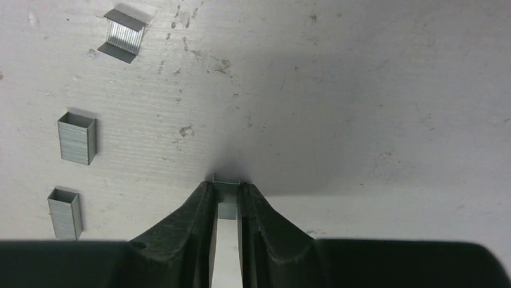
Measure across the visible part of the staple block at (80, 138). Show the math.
Actual size: about 1.4 cm
Edges: (59, 138), (95, 138)
Size in the image = 95 - 59 = 36 px
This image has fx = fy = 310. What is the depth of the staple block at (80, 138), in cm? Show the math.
Distance from the camera = focal length * actual size / size in the image = 310 * 1.4 / 36 = 12.1 cm
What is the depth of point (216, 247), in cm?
18.3
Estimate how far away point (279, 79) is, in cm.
11.2
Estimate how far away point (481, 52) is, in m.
0.100
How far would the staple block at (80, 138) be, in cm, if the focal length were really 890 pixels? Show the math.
Distance from the camera = focal length * actual size / size in the image = 890 * 1.4 / 36 = 34.6 cm
